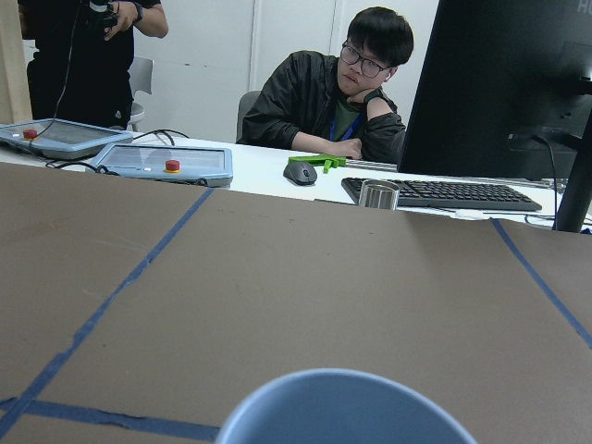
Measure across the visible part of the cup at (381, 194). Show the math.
Actual size ≈ 5.4 cm
Opposite edges: (361, 191), (397, 197)
Size in pixels = √((397 - 361)² + (197 - 191)²) = 36 px
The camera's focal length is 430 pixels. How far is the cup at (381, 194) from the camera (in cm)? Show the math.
Distance = focal length · actual size / size in pixels = 430 · 5.4 / 36 = 64.5 cm
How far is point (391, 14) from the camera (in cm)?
124.2
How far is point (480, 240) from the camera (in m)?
0.55
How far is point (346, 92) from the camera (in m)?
1.33
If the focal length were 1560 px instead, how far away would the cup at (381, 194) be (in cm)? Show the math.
Distance = focal length · actual size / size in pixels = 1560 · 5.4 / 36 = 234.0 cm
